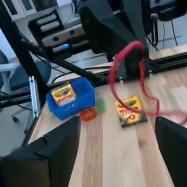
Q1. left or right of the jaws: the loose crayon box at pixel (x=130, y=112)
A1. right

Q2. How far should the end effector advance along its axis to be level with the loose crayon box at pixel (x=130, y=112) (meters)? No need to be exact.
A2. 0.33 m

